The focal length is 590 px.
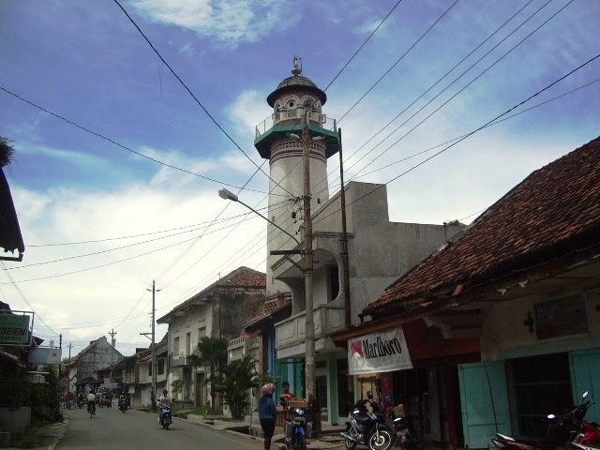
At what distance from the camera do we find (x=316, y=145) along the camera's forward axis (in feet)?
109

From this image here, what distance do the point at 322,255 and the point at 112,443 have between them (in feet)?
29.2

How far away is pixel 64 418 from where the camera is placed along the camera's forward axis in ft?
96.0

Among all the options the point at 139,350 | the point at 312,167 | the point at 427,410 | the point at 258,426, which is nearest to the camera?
the point at 427,410

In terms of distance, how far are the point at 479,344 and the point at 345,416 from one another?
1031cm

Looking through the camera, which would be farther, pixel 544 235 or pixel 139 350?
pixel 139 350

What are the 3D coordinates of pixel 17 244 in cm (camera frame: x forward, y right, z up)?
(1300, -623, -42)

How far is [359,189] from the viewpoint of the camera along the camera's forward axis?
66.2 ft

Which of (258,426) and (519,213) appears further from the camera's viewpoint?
(258,426)

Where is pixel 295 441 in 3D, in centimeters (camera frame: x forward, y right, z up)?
(1306, -9, -479)

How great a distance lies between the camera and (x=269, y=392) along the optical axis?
1267cm

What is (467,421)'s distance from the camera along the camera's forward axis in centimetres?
1099

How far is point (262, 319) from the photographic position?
88.7ft

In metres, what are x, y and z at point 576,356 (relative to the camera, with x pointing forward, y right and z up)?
(9.25, 4.33, -2.07)

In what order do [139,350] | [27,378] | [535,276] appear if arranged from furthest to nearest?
[139,350] > [27,378] > [535,276]

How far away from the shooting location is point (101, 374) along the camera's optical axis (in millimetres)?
77625

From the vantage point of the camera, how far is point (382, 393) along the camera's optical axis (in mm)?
16422

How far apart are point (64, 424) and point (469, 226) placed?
18844 millimetres

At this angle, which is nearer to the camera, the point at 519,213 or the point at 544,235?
the point at 544,235

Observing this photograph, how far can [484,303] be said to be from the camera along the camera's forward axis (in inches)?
423

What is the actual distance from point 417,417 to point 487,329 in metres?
4.30

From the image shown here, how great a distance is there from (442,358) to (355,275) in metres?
7.02

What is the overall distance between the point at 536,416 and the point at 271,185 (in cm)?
2413
